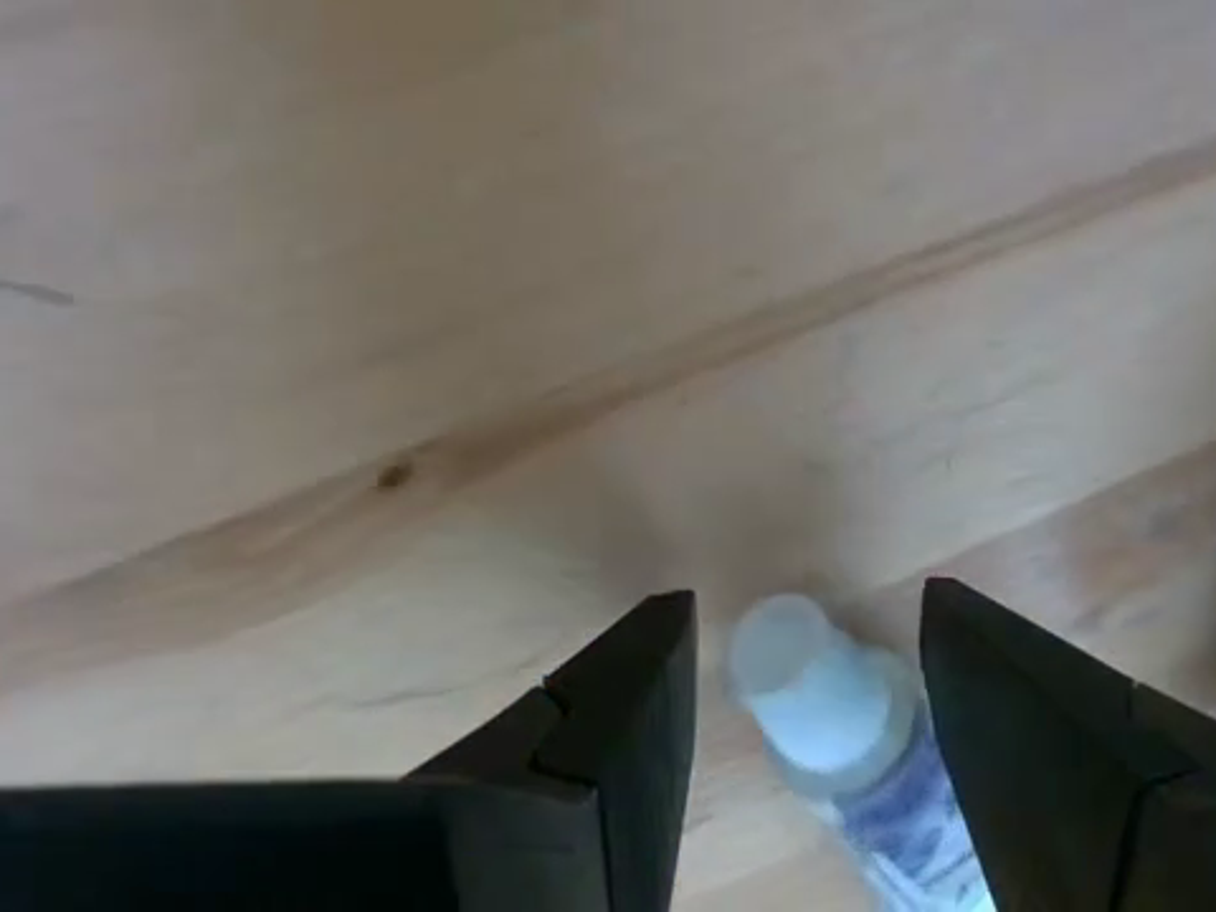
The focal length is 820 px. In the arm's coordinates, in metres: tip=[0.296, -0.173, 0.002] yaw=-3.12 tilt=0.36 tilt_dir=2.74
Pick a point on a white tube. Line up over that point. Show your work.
White tube: pixel (827, 723)
Where the gripper would land: (777, 566)
Gap right in the picture ≈ 0.002 m
Gap up in the picture ≈ -0.016 m
Picture right, in the arm's axes = (cos(yaw), sin(yaw)) = (cos(-3.12), sin(-3.12)) = (-1.000, -0.022)
Picture up, in the arm's axes = (-sin(yaw), cos(yaw)) = (0.022, -1.000)
Move = gap right × picture right + gap up × picture up = 0.002 × (-1.000, -0.022) + (-0.016) × (0.022, -1.000) = (-0.002, 0.016) m
New position = tip + move = (0.296, -0.173) + (-0.002, 0.016) = (0.294, -0.157) m
Distance to move = √((-0.002)² + 0.016²) = 0.016 m
Lined up before the move (within 0.02 m)? 0.016 < 0.02, so yes
